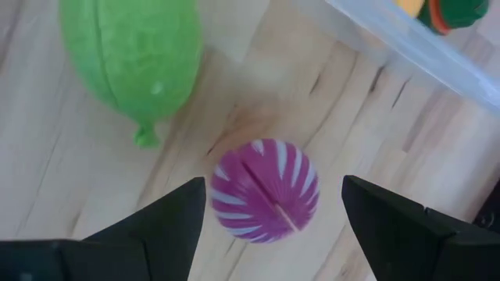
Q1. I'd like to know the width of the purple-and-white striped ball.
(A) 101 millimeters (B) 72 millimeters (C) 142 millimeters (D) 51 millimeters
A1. D

